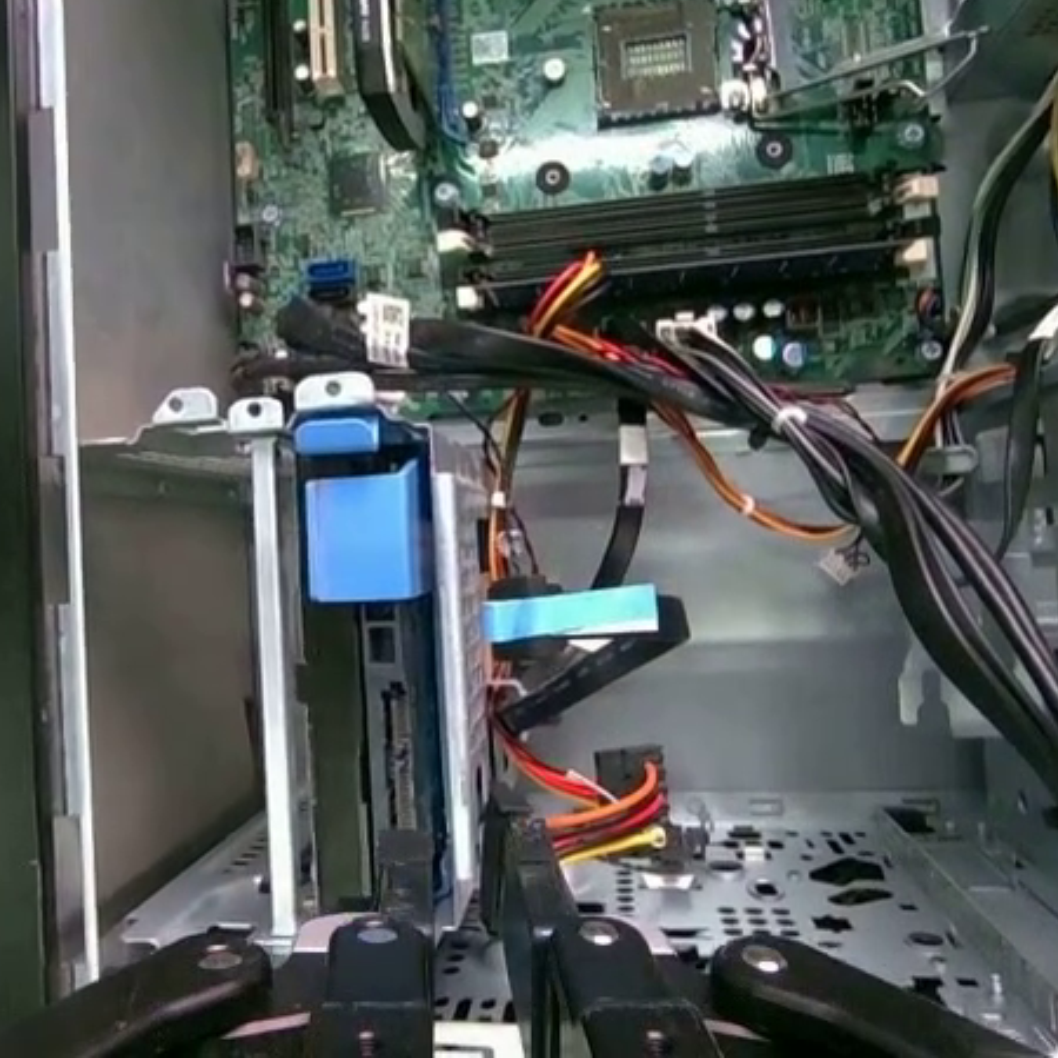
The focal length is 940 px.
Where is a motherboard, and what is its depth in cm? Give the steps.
Position in the image: (473, 111)
Endpoints: (236, 157), (941, 157)
Span in pixels = 941 − 236 = 705 px
True span ≈ 24.7 cm
Depth = focal length × true span / span in pixels = 940 × 24.7 / 705 = 32.9 cm
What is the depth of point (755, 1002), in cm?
10.2
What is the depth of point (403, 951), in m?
0.11
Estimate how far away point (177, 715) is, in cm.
28.4
